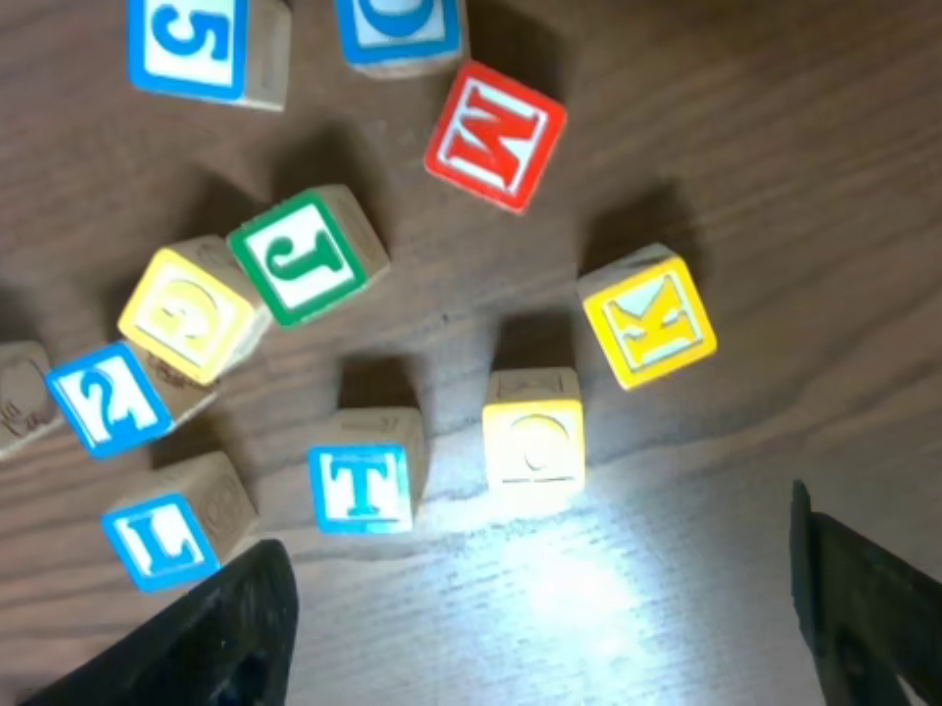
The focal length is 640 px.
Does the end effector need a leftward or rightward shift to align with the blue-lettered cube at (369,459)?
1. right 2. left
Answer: 2
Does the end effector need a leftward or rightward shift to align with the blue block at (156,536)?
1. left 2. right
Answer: 1
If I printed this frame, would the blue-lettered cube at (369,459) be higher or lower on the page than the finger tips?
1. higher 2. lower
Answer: 1
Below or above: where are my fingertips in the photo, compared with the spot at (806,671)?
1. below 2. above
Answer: 2
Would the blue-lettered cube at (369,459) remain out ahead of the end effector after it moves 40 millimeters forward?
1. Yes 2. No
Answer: 1
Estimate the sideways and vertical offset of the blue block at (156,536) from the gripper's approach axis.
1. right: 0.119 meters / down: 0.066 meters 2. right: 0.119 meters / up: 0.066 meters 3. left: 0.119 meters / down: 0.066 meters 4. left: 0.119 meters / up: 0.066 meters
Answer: 3
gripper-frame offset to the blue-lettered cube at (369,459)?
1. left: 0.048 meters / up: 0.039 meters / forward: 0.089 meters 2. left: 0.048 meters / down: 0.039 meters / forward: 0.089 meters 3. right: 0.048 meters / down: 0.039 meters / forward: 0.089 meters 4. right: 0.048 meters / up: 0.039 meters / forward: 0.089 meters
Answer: 2
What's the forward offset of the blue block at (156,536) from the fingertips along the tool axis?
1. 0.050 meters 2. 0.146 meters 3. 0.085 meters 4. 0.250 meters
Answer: 3
